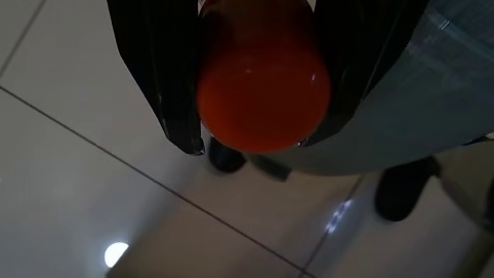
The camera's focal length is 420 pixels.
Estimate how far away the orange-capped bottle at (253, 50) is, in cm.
7.6
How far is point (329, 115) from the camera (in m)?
0.084
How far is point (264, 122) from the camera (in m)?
0.076
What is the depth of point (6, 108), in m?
0.600
